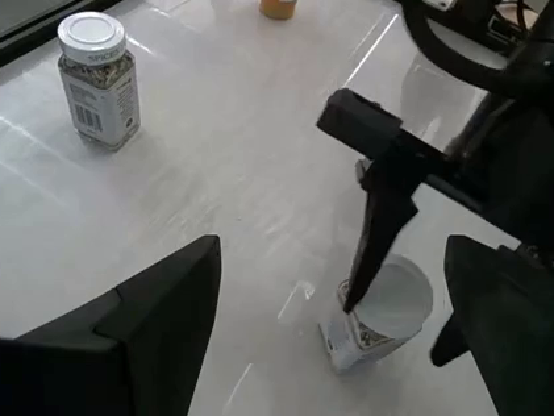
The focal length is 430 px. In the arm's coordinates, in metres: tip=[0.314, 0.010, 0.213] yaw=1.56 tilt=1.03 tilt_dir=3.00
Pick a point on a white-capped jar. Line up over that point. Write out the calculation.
White-capped jar: at (95, 59)
Spot straight below the gripper: (244, 415)
Offset right in the picture ≈ -0.132 m
Offset up in the picture ≈ 0.202 m
Picture right, in the arm's axes = (cos(yaw), sin(yaw)) = (cos(1.56), sin(1.56)) = (0.011, 1.000)
Picture up, in the arm's axes = (-sin(yaw), cos(yaw)) = (-1.000, 0.011)
Move = offset right × picture right + offset up × picture up = -0.132 × (0.011, 1.000) + 0.202 × (-1.000, 0.011) = (-0.203, -0.130) m
Target = tip + move = (0.314, 0.010) + (-0.203, -0.130) = (0.111, -0.120) m
Length of the move = √((-0.203)² + (-0.130)²) = 0.241 m
Lined up before the move (within 0.02 m)? 0.241 ≥ 0.02, so no
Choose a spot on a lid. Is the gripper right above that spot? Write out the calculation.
Lid: at (90, 32)
Spot straight below the gripper: (244, 415)
Offset right in the picture ≈ -0.139 m
Offset up in the picture ≈ 0.220 m
Picture right, in the arm's axes = (cos(yaw), sin(yaw)) = (cos(1.56), sin(1.56)) = (0.011, 1.000)
Picture up, in the arm's axes = (-sin(yaw), cos(yaw)) = (-1.000, 0.011)
Move = offset right × picture right + offset up × picture up = -0.139 × (0.011, 1.000) + 0.220 × (-1.000, 0.011) = (-0.222, -0.137) m
Target = tip + move = (0.314, 0.010) + (-0.222, -0.137) = (0.092, -0.127) m
Length of the move = √((-0.222)² + (-0.137)²) = 0.261 m
Lined up (within 0.02 m)? 0.261 ≥ 0.02, so no
